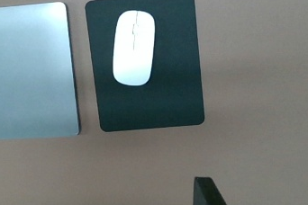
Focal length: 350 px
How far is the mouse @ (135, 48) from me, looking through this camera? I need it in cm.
about 51.0 cm

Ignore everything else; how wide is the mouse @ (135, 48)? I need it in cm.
about 5.8 cm

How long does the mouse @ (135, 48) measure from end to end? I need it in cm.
about 11.0 cm

